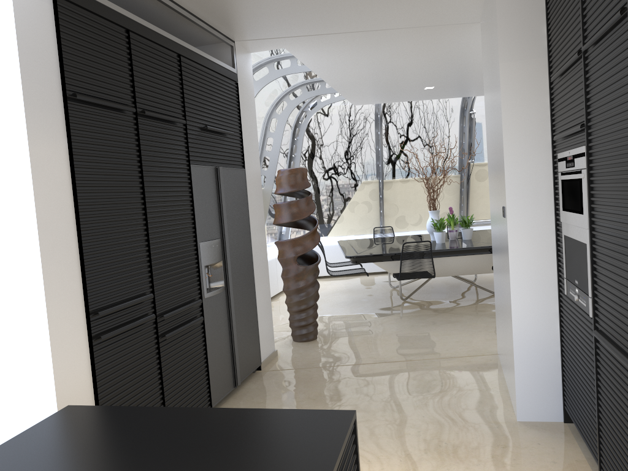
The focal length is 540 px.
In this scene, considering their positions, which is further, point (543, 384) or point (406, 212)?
point (406, 212)

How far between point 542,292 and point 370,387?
156 cm

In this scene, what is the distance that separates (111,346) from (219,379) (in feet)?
4.44

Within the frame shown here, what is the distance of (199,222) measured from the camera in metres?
3.86

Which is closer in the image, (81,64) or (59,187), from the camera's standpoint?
(59,187)

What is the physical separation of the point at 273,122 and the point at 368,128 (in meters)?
2.03

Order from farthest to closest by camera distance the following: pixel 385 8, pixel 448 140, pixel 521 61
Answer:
pixel 448 140, pixel 385 8, pixel 521 61

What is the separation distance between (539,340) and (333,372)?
186 cm

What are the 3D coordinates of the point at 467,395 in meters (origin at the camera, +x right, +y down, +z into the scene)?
(1.11, 1.16, 3.93)

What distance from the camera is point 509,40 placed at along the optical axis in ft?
10.7

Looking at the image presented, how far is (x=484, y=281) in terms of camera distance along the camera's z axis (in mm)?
8509

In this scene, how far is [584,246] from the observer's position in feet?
8.69

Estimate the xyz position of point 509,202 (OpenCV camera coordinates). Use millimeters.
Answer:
(1203, -202, 3349)

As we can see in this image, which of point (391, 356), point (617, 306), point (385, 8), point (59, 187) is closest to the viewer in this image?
point (617, 306)

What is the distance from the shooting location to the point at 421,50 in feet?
18.0

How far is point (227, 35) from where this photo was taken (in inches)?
178

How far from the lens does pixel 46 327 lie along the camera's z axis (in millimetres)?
2416

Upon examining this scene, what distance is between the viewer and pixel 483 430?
3.36m

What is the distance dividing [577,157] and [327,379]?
2698mm

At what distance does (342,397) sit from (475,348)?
1642mm

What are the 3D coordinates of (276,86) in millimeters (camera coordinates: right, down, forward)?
(-531, -2136, 7781)

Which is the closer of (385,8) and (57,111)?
(57,111)

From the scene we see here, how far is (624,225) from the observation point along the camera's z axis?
2060mm
